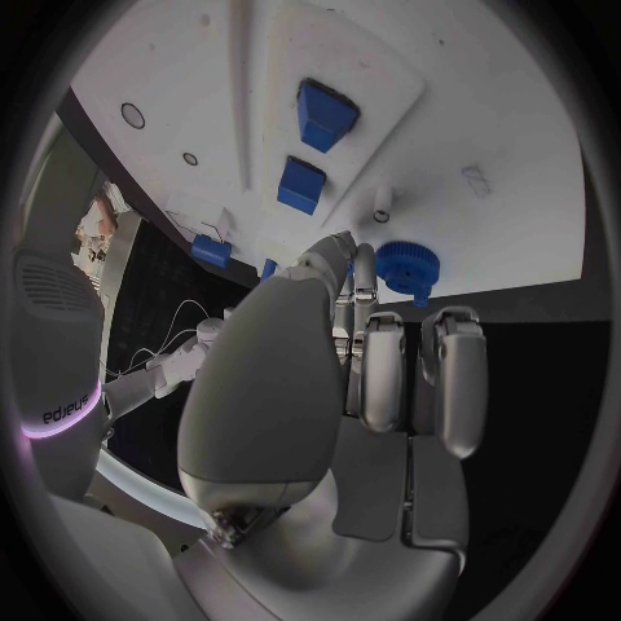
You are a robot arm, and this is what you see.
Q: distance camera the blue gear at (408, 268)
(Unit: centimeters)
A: Maybe 12.1 cm.
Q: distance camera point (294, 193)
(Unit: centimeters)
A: Maybe 7.8 cm.
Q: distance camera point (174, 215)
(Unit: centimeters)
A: Maybe 14.4 cm.
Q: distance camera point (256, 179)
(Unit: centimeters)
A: Maybe 10.8 cm.
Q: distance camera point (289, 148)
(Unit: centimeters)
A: Maybe 7.1 cm.
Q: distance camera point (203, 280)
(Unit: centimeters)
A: Maybe 125.9 cm.
